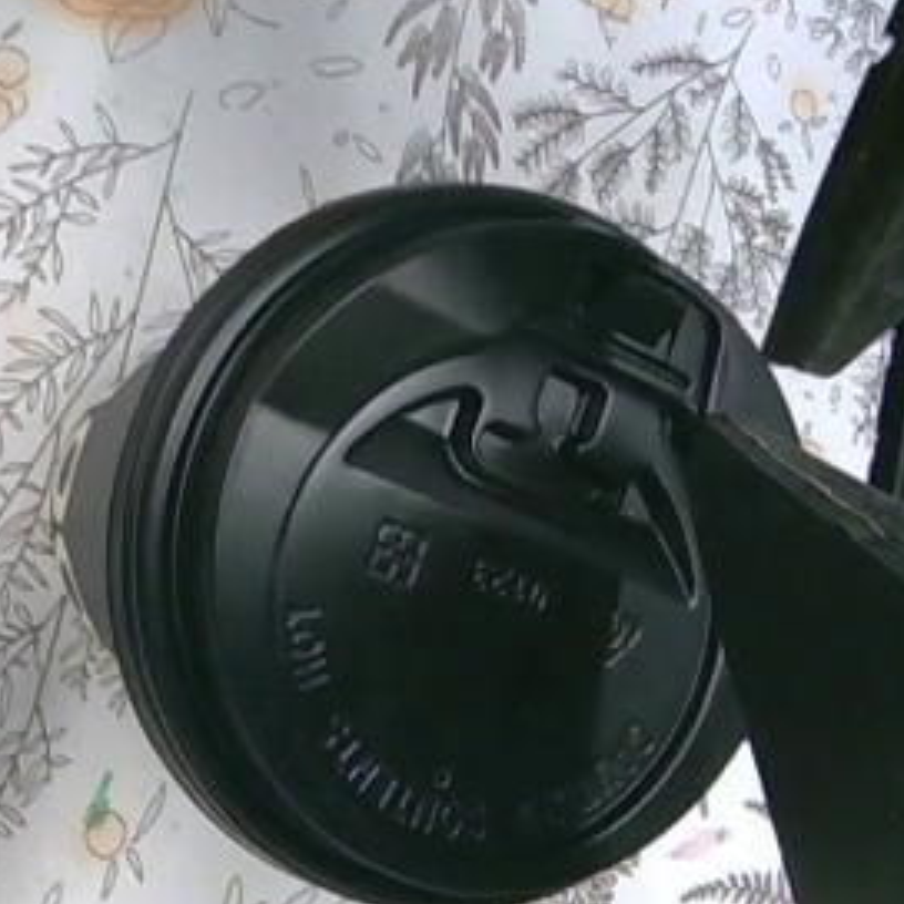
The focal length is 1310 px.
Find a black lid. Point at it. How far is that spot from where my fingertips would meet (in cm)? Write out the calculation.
Where the fingertips would meet: pixel (314, 446), depth: about 14.9 cm
Black lid: pixel (413, 526), depth: about 14.9 cm
Ahead = object depth - fingertip depth = 14.9 - 14.9 = 0.0 cm
Right of the fingertips: about 1.1 cm
Down from the fingertips: about 0.9 cm
Total distance = sqrt(ahead^2 + right^2 + down^2) = sqrt(0.0^2 + 1.1^2 + 0.9^2) = 1.4 cm
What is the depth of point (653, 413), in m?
0.162
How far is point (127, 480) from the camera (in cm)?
14.7
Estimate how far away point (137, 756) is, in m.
0.251
